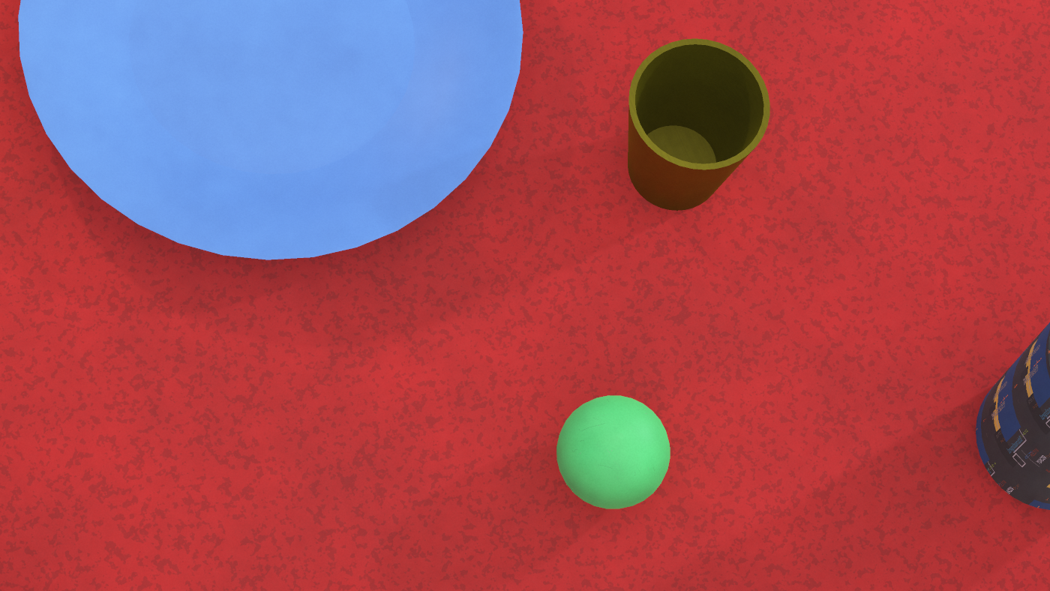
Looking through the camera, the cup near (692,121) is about 1.29 metres away.
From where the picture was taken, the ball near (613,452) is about 1.19 metres away.
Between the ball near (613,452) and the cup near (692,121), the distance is 0.19 metres.
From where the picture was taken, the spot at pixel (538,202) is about 1.28 metres away.
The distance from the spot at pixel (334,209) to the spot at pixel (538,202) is 0.10 metres.
